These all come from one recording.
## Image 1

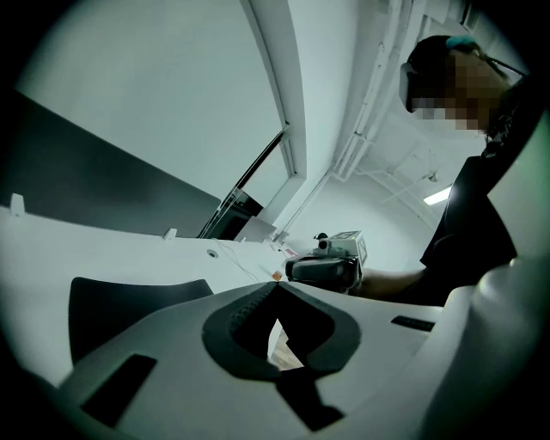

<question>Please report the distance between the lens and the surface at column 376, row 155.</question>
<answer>2.3m</answer>
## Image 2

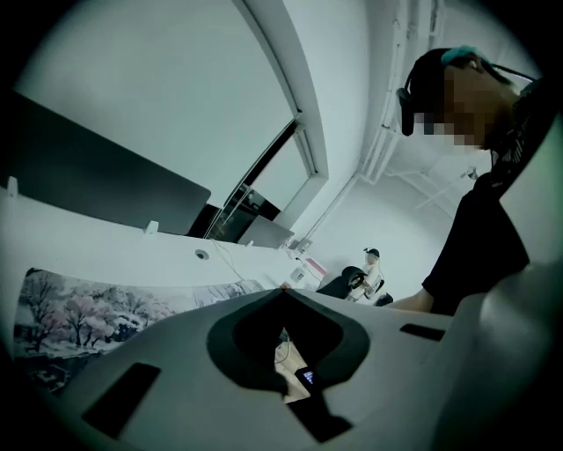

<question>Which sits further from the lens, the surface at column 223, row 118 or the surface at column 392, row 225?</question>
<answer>the surface at column 392, row 225</answer>
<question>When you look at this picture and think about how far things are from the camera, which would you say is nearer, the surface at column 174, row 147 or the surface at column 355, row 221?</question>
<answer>the surface at column 174, row 147</answer>
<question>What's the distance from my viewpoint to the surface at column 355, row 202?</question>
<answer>2.6m</answer>
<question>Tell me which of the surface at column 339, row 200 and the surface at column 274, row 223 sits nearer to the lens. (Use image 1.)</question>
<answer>the surface at column 274, row 223</answer>
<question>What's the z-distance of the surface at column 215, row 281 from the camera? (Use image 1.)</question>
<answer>0.5m</answer>
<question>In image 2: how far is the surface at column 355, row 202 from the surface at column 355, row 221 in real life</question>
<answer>0.4m</answer>
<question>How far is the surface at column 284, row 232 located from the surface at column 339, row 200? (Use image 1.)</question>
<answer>1.7m</answer>
